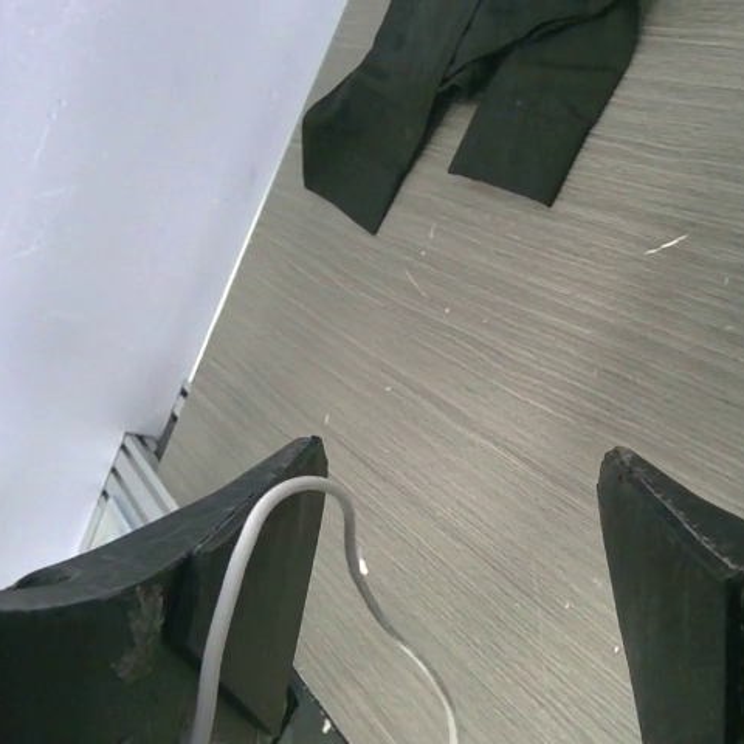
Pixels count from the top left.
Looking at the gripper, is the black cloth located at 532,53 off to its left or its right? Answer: Right
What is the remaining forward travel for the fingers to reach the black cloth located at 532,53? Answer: Approximately 14.3 in
